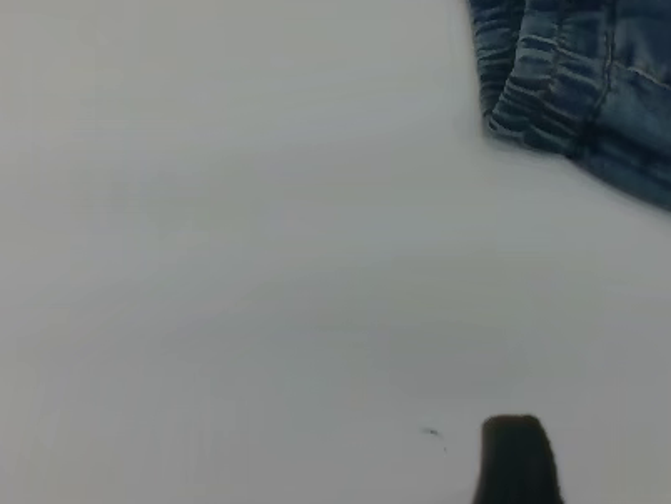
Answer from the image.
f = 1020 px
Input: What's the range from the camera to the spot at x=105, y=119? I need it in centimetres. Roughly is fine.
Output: 48 centimeters
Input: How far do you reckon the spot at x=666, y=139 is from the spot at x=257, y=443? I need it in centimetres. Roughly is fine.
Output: 21 centimeters
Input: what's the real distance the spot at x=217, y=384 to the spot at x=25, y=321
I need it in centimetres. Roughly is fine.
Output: 9 centimeters
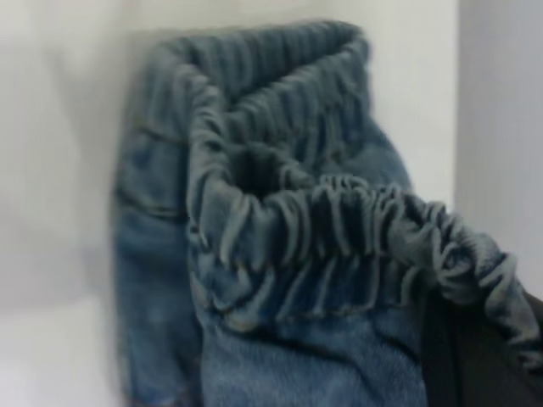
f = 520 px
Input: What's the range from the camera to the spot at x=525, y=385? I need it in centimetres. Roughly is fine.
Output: 9 centimeters
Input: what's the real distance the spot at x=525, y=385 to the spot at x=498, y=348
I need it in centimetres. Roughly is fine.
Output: 1 centimeter
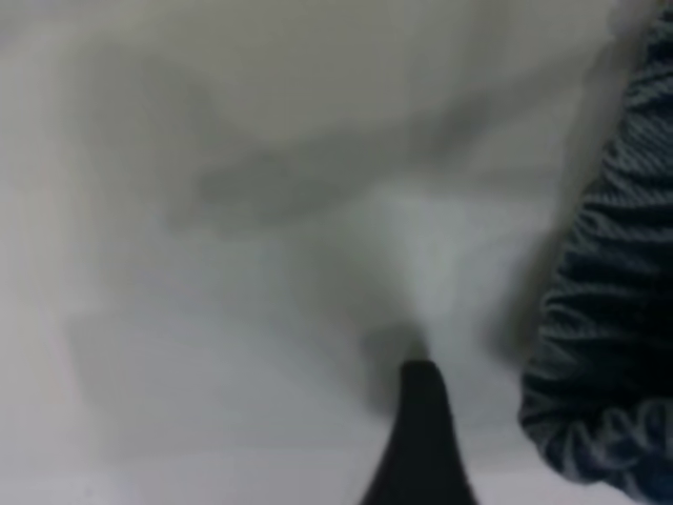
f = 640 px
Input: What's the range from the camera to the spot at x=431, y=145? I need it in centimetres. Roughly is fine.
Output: 11 centimeters
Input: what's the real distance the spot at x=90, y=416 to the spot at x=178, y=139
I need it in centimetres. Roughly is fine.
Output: 6 centimeters
